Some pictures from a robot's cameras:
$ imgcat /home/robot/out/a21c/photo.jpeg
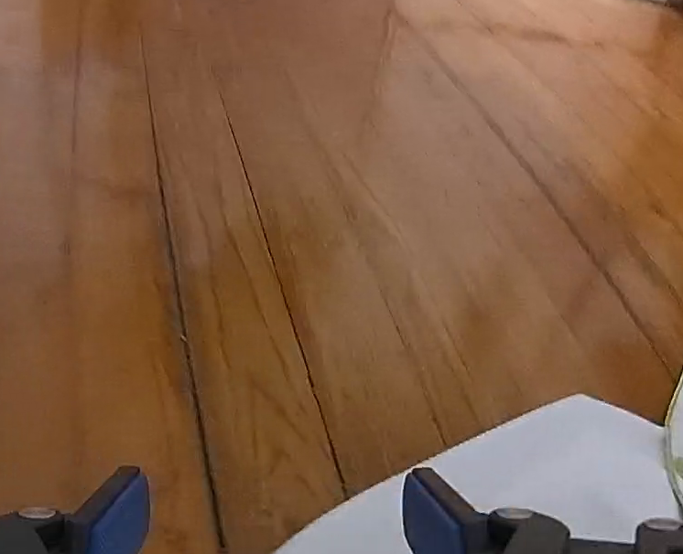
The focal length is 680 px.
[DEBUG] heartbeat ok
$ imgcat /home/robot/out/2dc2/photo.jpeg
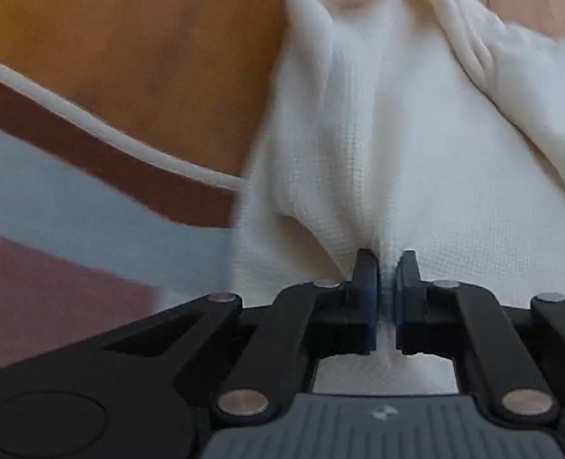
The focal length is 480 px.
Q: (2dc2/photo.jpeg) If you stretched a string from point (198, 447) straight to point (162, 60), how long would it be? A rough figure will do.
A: About 0.17 m
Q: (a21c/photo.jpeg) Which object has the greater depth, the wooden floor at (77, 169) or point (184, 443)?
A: The wooden floor at (77, 169)
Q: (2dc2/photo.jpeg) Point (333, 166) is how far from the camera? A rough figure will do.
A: About 0.17 m
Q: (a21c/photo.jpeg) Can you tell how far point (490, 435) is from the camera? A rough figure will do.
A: About 0.35 m
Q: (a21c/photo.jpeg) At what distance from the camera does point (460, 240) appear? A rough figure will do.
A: About 0.48 m
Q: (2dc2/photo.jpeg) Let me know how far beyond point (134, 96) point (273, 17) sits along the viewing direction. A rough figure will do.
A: About 0.04 m
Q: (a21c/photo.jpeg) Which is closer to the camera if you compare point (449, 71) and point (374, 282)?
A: Point (374, 282)
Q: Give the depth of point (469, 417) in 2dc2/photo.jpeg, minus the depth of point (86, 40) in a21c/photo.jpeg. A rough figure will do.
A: -0.57 m
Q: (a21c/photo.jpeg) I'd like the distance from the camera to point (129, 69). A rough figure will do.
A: About 0.59 m
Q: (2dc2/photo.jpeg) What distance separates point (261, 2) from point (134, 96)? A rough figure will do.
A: About 0.09 m
